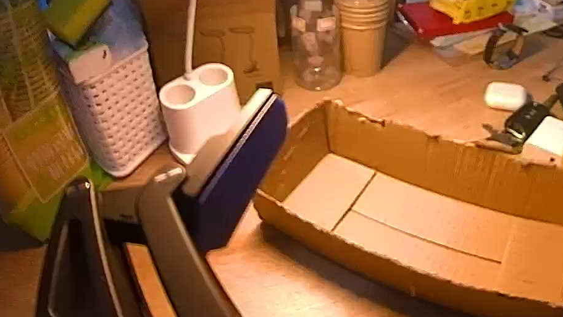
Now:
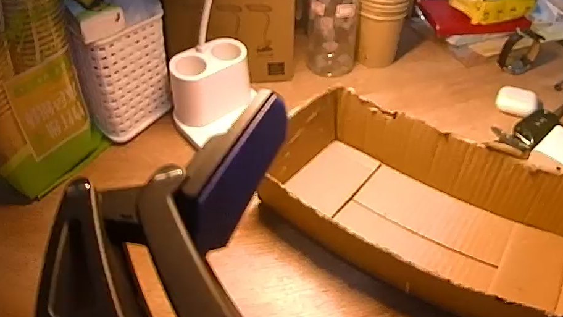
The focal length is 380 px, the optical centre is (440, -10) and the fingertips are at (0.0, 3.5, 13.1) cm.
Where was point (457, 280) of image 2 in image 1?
[460, 280]
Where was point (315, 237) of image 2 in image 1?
[318, 251]
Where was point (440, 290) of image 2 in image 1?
[445, 291]
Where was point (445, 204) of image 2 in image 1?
[443, 206]
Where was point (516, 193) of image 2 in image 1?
[512, 188]
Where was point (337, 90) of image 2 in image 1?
[325, 104]
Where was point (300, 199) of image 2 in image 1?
[298, 215]
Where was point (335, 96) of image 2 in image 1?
[323, 109]
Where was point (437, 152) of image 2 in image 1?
[429, 155]
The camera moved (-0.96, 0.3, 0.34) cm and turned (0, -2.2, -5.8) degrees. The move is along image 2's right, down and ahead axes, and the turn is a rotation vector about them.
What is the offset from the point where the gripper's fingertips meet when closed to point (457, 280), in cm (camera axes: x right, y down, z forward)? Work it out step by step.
Match in image 1: (460, 280)
Lens distortion: too large to triangulate
Depth ≈ 23.1 cm
Right of the camera ≈ 1.3 cm
Down from the camera ≈ 22.5 cm
Offset = (right, down, depth) − fingertips = (1.3, 22.5, 23.1) − (0.0, 3.5, 13.1) = (1.3, 19.0, 10.0) cm
Between the fingers? no
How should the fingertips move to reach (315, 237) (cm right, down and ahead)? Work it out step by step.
Match in image 1: (318, 251)
Lens distortion: too large to triangulate
Depth ≈ 23.4 cm
Right of the camera ≈ -9.6 cm
Down from the camera ≈ 18.9 cm
Offset = (right, down, depth) − fingertips = (-9.6, 18.9, 23.4) − (0.0, 3.5, 13.1) = (-9.6, 15.4, 10.3) cm
Between the fingers? no
